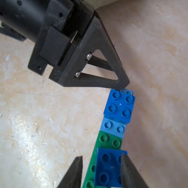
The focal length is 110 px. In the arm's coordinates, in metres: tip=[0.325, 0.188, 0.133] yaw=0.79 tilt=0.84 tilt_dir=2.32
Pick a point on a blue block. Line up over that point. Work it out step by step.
Blue block: at (118, 105)
Where the gripper would land: (100, 163)
Gap right in the image ≈ 0.022 m
Gap up in the image ≈ 0.057 m
Image right, in the arm's axes = (cos(yaw), sin(yaw)) = (cos(0.79), sin(0.79)) = (0.704, 0.710)
Image up, in the arm's axes = (-sin(yaw), cos(yaw)) = (-0.710, 0.704)
Move = gap right × image right + gap up × image up = 0.022 × (0.704, 0.710) + 0.057 × (-0.710, 0.704) = (-0.025, 0.056) m
Target = tip + move = (0.325, 0.188) + (-0.025, 0.056) = (0.300, 0.244) m
Length of the move = √((-0.025)² + 0.056²) = 0.061 m
Lined up to begin with (within 0.02 m)? 0.061 ≥ 0.02, so no
